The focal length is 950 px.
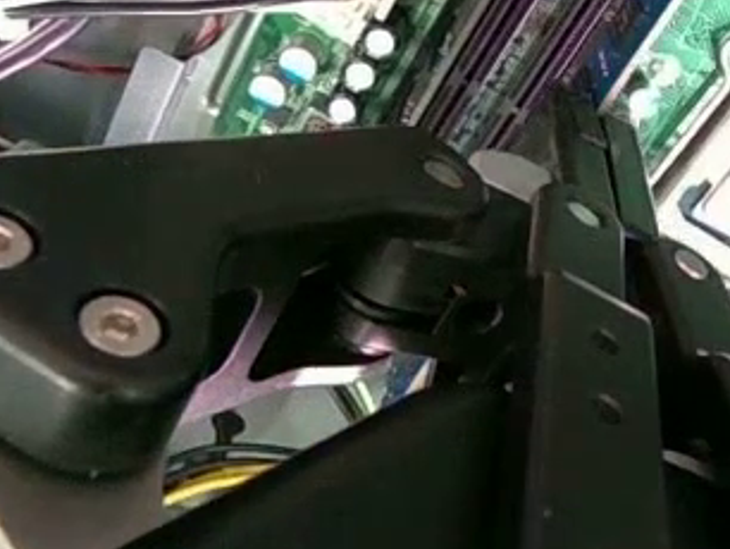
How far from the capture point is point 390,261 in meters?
0.113

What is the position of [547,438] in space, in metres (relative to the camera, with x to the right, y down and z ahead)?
(0.015, 0.013, 0.077)

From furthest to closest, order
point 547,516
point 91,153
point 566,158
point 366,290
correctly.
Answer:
point 566,158 → point 366,290 → point 91,153 → point 547,516

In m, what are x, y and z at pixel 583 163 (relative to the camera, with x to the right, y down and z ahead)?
(0.035, -0.018, 0.147)

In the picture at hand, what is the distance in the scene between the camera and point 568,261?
11.1 cm

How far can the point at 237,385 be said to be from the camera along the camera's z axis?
0.106 meters

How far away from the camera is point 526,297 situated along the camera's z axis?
100 mm

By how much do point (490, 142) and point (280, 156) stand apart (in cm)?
10.6

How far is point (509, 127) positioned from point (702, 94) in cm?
4.3

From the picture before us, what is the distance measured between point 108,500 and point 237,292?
1.22 inches

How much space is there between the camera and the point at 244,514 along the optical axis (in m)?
0.071

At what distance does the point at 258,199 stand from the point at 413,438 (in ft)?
0.102

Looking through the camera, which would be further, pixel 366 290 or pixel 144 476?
pixel 366 290

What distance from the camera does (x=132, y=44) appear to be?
0.752 feet

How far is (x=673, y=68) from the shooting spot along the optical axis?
0.635 feet

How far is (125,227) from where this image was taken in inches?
3.46

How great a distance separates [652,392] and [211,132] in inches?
6.17

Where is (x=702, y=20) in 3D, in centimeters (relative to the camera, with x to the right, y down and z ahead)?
(7.0, -5.3, 18.6)

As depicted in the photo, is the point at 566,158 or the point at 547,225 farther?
the point at 566,158

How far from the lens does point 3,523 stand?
73 millimetres

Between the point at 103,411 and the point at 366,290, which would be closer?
the point at 103,411

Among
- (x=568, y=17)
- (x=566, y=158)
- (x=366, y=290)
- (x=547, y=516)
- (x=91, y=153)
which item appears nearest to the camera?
(x=547, y=516)

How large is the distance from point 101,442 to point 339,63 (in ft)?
0.463
